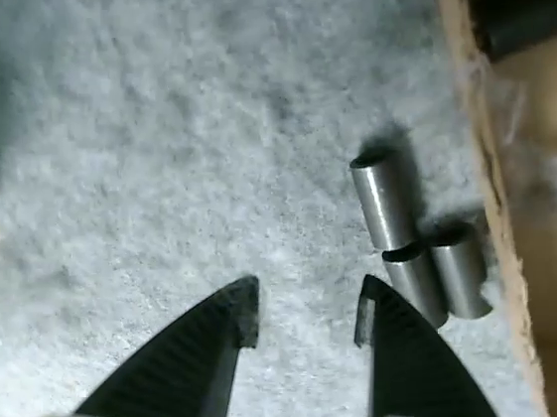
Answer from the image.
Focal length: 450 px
> Where along the depth axis is point (8, 36), counting from the camera? Tell me briefly.
About 6.9 inches.
> am i right that point (418, 240) is further from camera than point (481, 372)
Nope
> Please estimate how far point (422, 66) lies from point (418, 240). Tell me briefly.
2.7 inches or so.
> How much distance separates the camera from point (135, 166)? Tell me briefly.
7.5 inches from the camera.
> Find the distance between point (419, 253) and the camera. Tell me briefly.
Close to 7.1 inches.
> Q: distance between point (135, 166) and point (419, 253)? Tell me briefly.
Roughly 4.8 inches.
